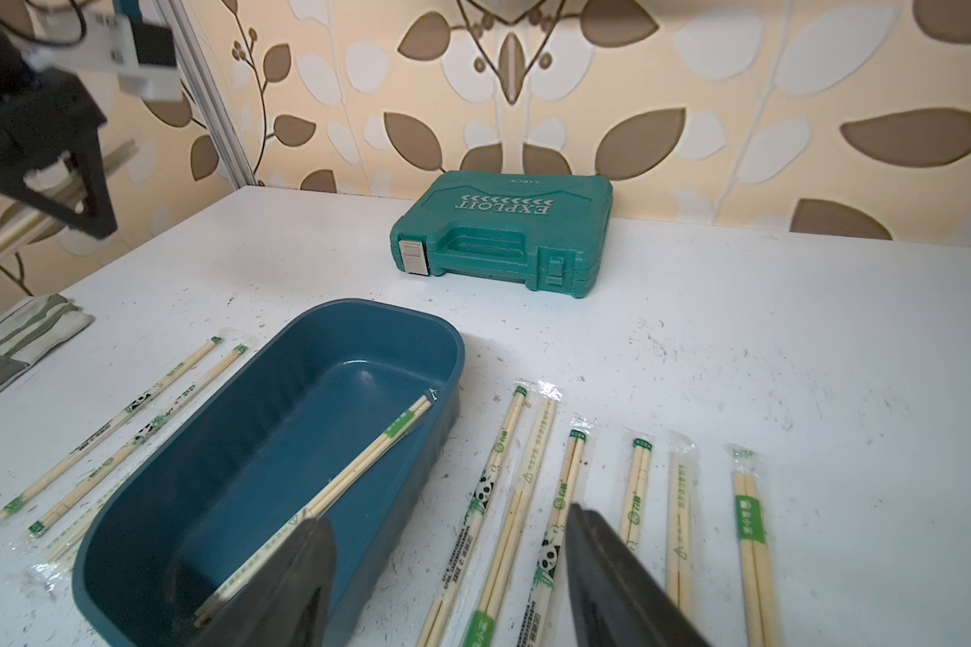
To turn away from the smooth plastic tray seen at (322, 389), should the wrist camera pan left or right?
right
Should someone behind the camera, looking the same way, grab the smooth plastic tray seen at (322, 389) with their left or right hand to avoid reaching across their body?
left
